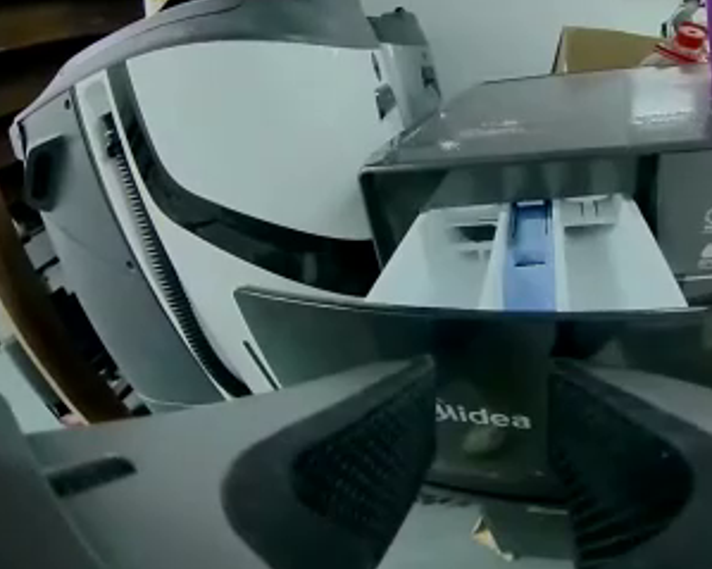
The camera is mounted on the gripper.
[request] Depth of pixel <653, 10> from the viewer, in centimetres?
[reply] Around 283 centimetres.
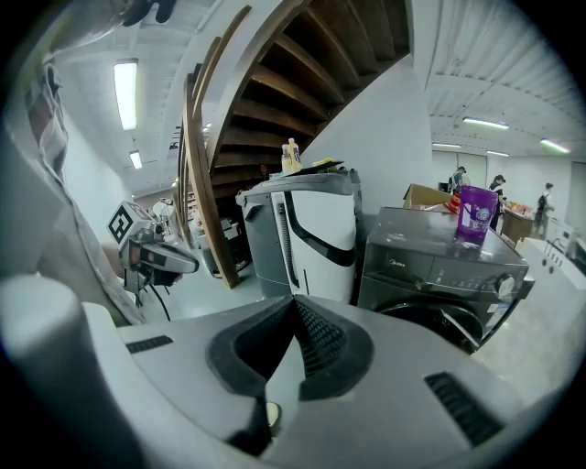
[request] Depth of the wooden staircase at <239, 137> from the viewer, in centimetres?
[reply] Around 108 centimetres.
